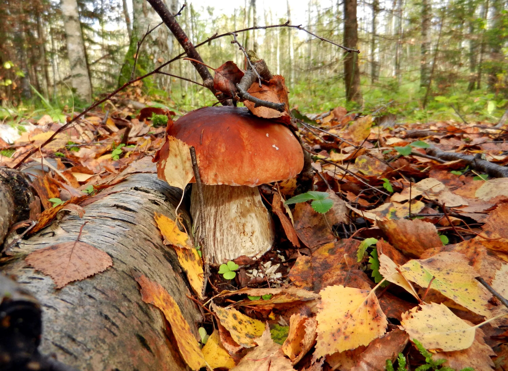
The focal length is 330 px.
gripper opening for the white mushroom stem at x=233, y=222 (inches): 2.6
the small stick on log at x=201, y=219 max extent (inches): 4.2
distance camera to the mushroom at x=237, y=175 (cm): 22.1
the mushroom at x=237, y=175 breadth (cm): 10.7
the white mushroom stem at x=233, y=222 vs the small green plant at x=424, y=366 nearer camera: small green plant
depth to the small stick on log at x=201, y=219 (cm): 23.8
